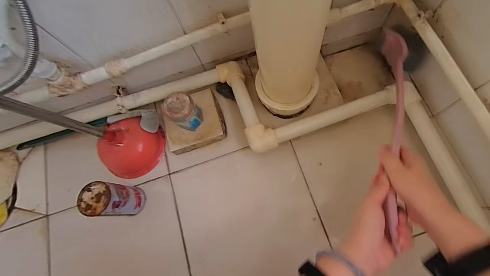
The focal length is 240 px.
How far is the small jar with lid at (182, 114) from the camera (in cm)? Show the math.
Edges: (167, 96), (197, 128)
Physical size ≈ 9.7 cm
Size in the image = sqrt((197 - 167)^2 + (128 - 96)^2) = 44 px
Distance from the camera = focal length * physical size / size in the image = 240 * 9.7 / 44 = 52.9 cm
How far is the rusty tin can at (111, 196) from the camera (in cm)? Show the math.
Edges: (76, 199), (146, 199)
Physical size ≈ 14.7 cm
Size in the image = 146 - 76 = 70 px
Distance from the camera = focal length * physical size / size in the image = 240 * 14.7 / 70 = 50.4 cm
